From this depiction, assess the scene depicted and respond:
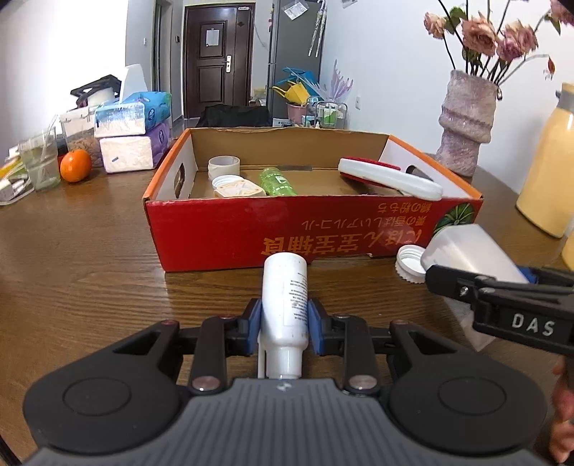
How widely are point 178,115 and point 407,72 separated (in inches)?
155.80

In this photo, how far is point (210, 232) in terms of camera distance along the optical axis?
0.195 meters

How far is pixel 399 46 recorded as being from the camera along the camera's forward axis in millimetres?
1080

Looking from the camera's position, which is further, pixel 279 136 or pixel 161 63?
pixel 161 63

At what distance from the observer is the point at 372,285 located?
0.222m

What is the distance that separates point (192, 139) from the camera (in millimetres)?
357

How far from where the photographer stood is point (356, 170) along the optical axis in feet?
1.078

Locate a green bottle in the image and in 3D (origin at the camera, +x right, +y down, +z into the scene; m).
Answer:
(276, 181), at (-0.010, -0.065, 0.297)

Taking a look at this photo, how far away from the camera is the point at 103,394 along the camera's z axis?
4.5 cm

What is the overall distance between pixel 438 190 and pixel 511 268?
0.088 m

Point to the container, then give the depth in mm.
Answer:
[470, 251], 147 mm

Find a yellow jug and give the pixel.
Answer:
(549, 161)

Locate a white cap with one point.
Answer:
(409,264)

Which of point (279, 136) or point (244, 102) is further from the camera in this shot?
point (244, 102)

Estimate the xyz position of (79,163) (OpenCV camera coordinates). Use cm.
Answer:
(-35.4, -13.0, 34.6)

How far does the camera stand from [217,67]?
3745mm

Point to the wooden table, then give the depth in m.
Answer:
(81,258), 0.217 m

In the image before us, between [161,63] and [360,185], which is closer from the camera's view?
[360,185]

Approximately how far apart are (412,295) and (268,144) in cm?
29.2

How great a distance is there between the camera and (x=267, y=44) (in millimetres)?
3552

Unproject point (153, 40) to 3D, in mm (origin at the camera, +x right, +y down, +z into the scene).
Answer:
(-1651, -2478, 2335)

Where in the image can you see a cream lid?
(226, 179)

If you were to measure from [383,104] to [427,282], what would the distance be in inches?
60.08
